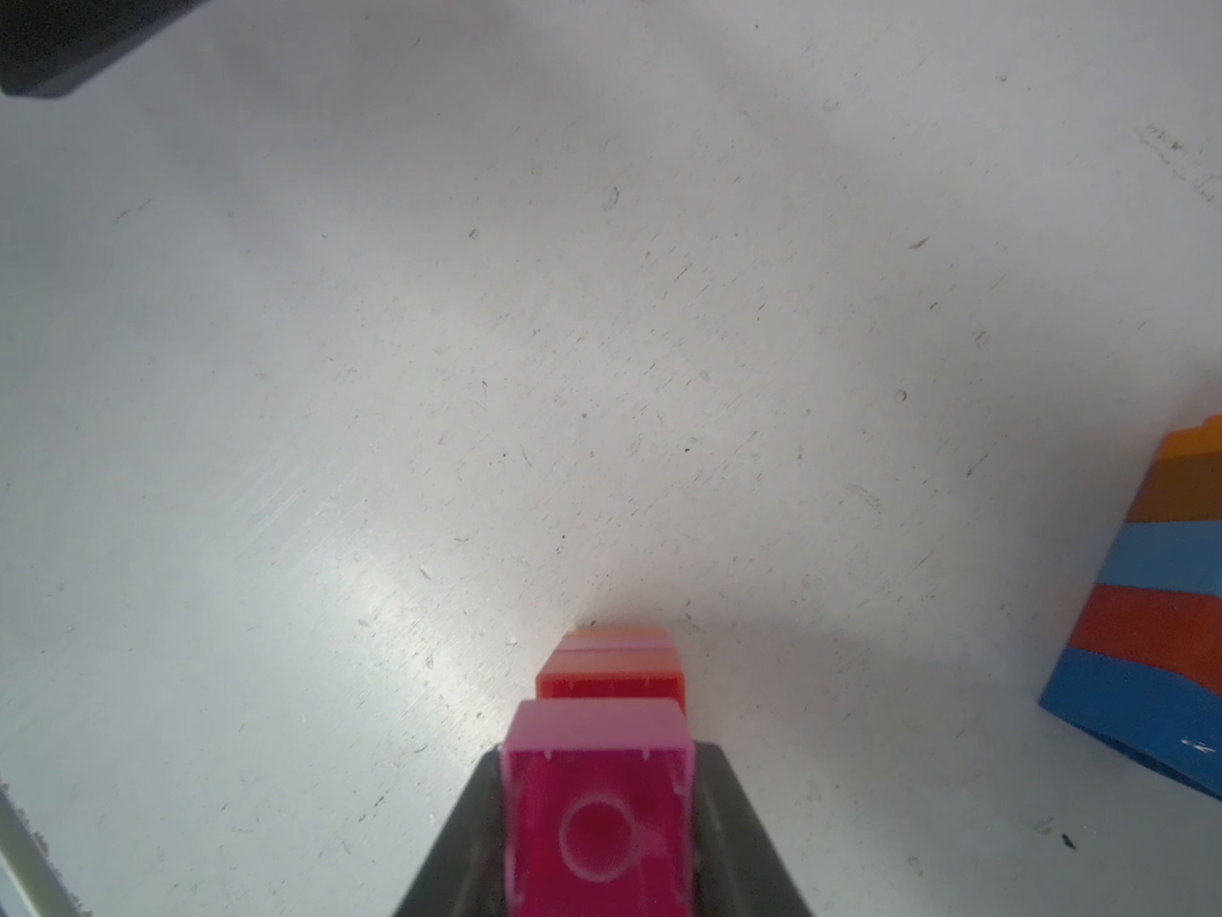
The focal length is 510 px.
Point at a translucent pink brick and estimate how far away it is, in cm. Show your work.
Pixel: (595, 756)
Edge pixels: (505, 807), (690, 807)
Apparent size = 690 - 505 = 185 px
True size ≈ 2.8 cm
Distance = focal length * true size / apparent size = 510 * 2.8 / 185 = 7.7 cm
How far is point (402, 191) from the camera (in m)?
0.18
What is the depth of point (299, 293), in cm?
17.5
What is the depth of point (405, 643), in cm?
16.1
